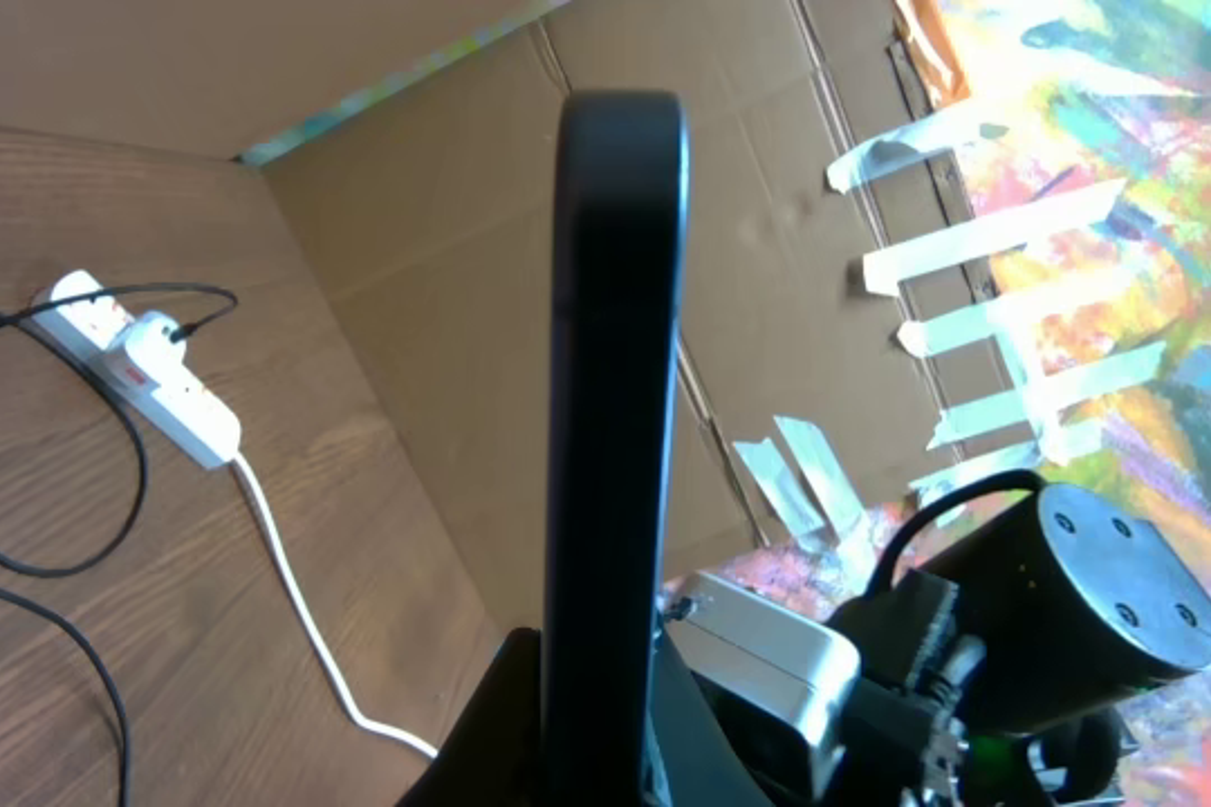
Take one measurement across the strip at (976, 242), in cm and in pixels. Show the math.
True span ~ 33.2 cm
Endpoints: (866, 279), (1117, 196)
Span in pixels = sqrt((1117 - 866)**2 + (279 - 196)**2) = 264 px
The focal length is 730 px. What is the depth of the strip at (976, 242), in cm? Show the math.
Depth = focal length * true span / span in pixels = 730 * 33.2 / 264 = 91.8 cm
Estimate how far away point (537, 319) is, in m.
1.049
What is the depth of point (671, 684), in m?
0.077
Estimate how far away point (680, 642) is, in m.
0.153
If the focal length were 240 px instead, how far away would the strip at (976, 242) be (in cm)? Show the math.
Depth = focal length * true span / span in pixels = 240 * 33.2 / 264 = 30.2 cm
